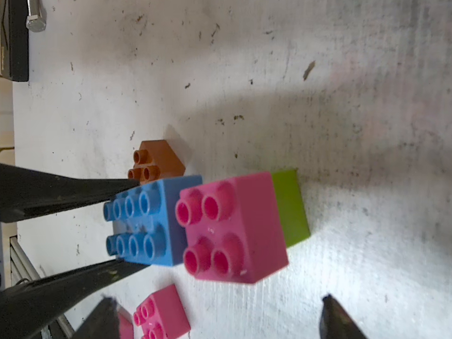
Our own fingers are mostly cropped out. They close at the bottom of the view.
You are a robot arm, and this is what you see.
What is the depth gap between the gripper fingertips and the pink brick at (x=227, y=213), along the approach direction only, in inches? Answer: ~0.9in
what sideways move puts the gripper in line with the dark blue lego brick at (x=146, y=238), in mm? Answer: Left: 35mm
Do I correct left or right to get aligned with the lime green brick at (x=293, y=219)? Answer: Right
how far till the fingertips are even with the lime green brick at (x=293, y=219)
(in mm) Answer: ~49mm
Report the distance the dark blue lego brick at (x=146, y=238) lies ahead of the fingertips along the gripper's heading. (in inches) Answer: ~1.9in
